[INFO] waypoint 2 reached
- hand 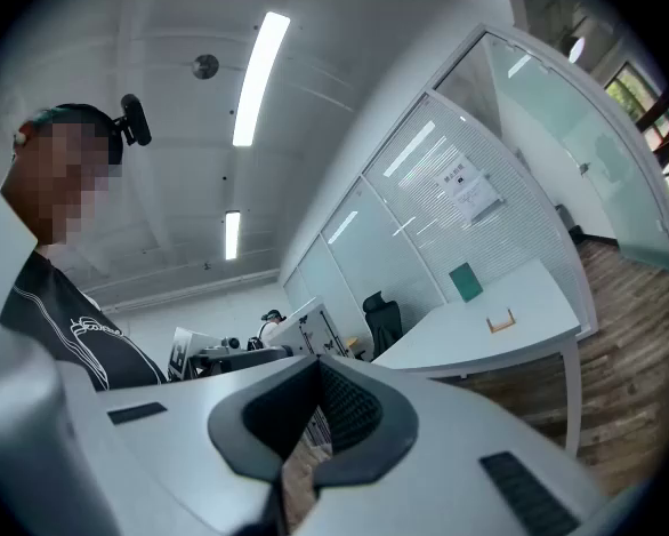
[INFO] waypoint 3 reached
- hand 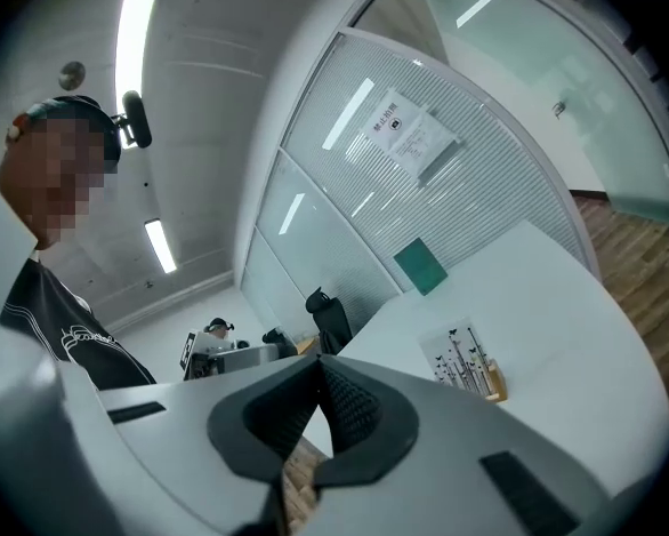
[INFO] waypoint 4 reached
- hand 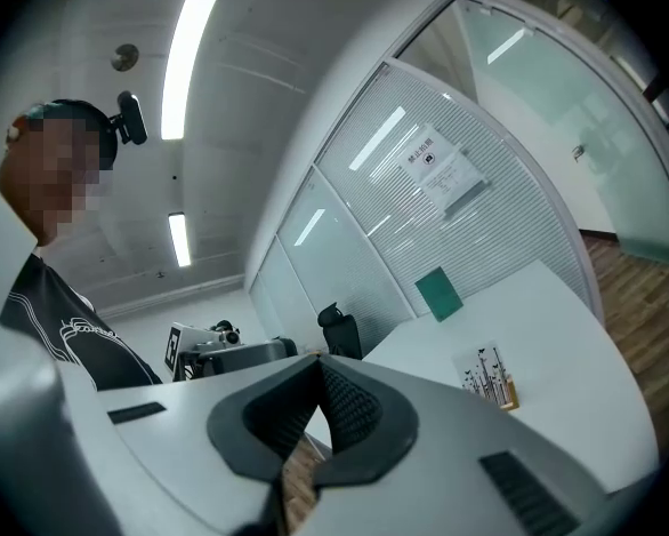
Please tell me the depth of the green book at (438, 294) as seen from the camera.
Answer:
about 0.85 m
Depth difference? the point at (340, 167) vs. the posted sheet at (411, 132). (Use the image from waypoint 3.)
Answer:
about 0.38 m
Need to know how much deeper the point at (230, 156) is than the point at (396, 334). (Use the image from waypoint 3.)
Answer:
about 1.35 m
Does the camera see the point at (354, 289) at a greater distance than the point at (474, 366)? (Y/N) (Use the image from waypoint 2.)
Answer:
Y
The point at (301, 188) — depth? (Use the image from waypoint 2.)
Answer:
about 2.87 m
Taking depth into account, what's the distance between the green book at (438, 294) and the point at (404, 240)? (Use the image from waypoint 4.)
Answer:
about 0.45 m
